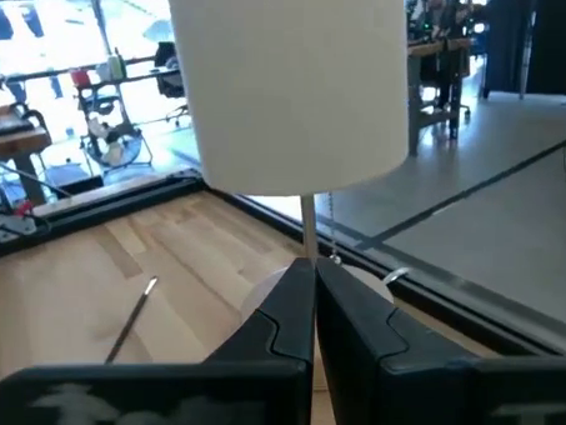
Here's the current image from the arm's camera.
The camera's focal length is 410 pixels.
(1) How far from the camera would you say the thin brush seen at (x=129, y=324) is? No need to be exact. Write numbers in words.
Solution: Forty-two centimetres
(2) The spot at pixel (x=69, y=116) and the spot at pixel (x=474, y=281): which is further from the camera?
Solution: The spot at pixel (x=69, y=116)
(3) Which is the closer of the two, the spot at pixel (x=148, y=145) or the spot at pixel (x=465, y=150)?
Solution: The spot at pixel (x=465, y=150)
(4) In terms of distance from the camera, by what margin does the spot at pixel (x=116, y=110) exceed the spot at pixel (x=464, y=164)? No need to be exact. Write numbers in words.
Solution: Eighty-eight centimetres
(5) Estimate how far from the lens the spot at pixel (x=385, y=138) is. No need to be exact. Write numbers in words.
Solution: Twenty-five centimetres
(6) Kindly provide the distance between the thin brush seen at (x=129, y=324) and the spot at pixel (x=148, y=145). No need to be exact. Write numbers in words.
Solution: Three hundred seventy-one centimetres
